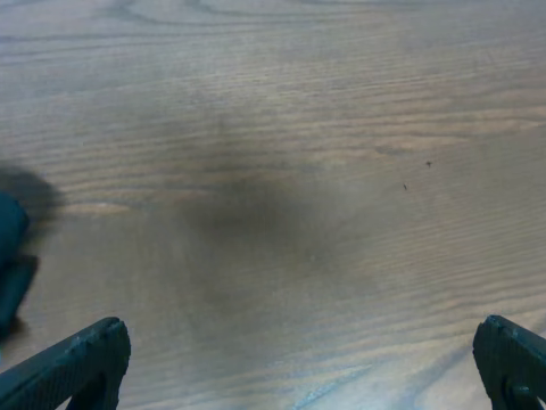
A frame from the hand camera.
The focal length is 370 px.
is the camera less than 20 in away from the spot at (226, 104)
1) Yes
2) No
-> 1
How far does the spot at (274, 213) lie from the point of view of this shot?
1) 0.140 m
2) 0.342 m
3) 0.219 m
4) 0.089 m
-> 2
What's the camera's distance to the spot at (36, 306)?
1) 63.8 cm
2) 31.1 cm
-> 2
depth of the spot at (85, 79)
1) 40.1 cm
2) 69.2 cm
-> 1
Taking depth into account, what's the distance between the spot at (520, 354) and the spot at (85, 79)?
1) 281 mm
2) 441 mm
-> 2
